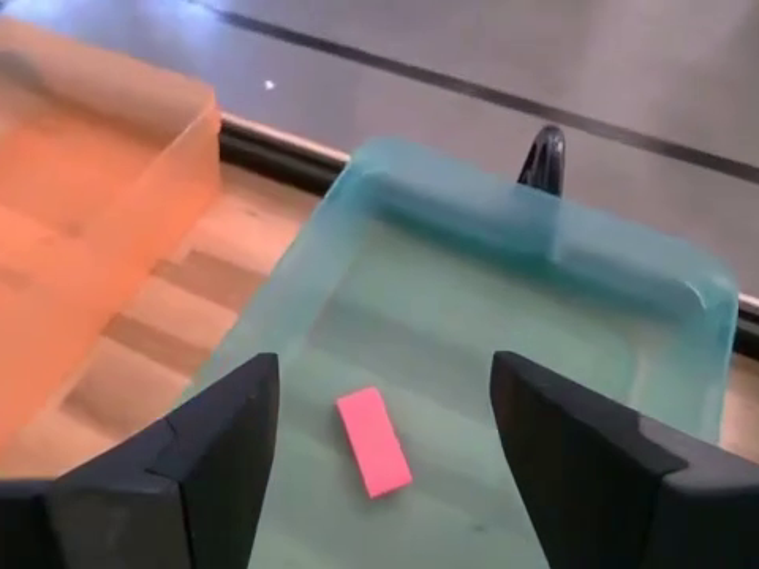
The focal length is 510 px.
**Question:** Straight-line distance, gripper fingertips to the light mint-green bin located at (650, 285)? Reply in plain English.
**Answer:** The Euclidean distance from the gripper fingertips to the light mint-green bin located at (650, 285) is 21.2 centimeters.

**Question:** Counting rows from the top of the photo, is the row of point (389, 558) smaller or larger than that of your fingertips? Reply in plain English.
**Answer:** The row number is larger for point (389, 558).

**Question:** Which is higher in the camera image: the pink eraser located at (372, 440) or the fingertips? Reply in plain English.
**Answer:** The fingertips are higher in the camera image.

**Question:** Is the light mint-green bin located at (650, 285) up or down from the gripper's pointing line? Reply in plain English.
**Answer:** For pointing at the light mint-green bin located at (650, 285), the required vertical shift in gripper coordinates is down.

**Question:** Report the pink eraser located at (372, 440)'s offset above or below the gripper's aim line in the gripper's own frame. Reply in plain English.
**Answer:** The tool-frame vertical offset from the gripper line to the pink eraser located at (372, 440) comes out to 9.9 centimeters down.

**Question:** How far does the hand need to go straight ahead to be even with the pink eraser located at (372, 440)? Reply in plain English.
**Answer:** Counting only the direction the gripper points, the pink eraser located at (372, 440) is ahead of the jaw tips by 10.6 centimeters.

